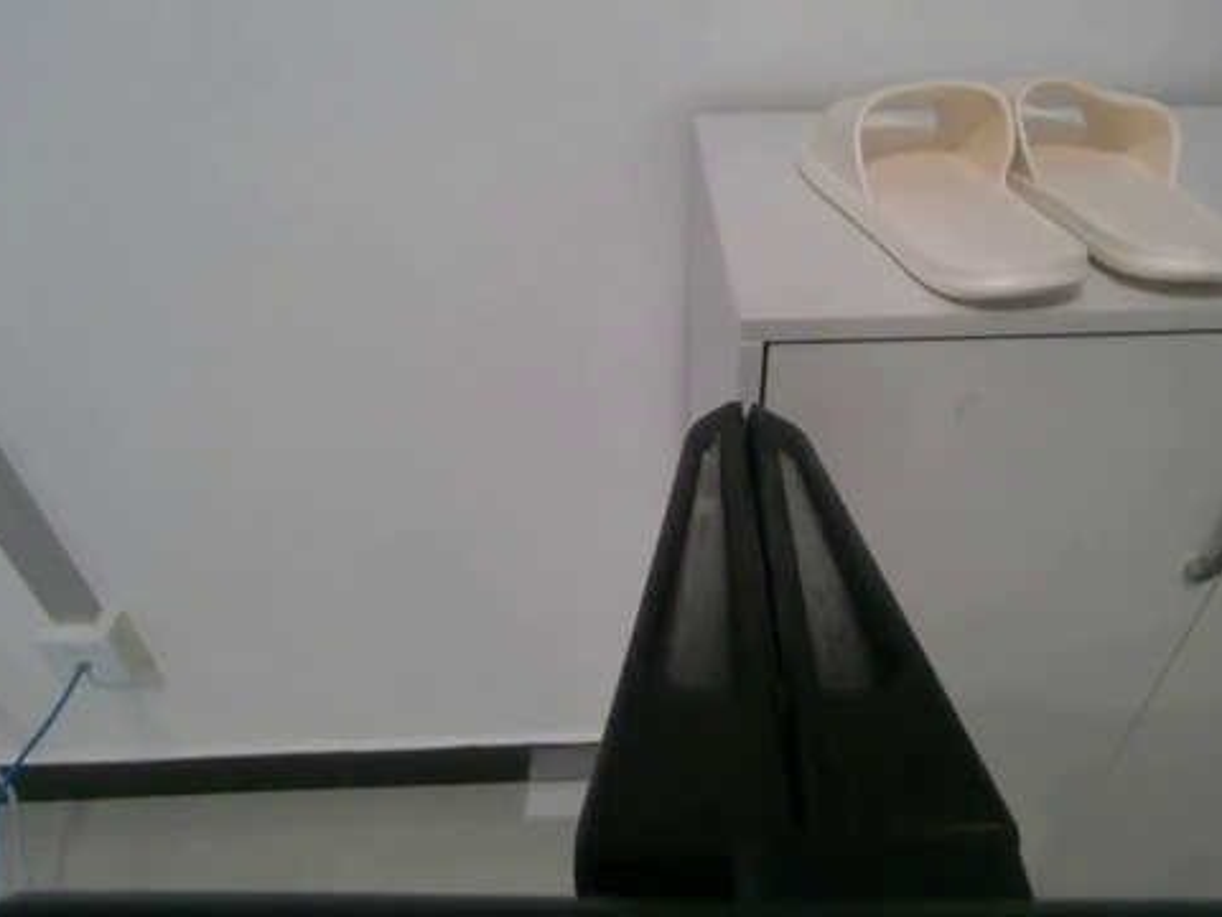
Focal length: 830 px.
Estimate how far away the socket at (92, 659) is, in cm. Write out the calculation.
Real span ≈ 8.9 cm
Opposite edges: (57, 671), (141, 643)
Apparent span = √((141 − 57)² + (671 − 643)²) = 89 px
Distance = focal length × real span / apparent span = 830 × 8.9 / 89 = 83.0 cm
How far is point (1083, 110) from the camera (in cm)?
44.6
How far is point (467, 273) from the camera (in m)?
0.658
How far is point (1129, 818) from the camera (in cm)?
65.6
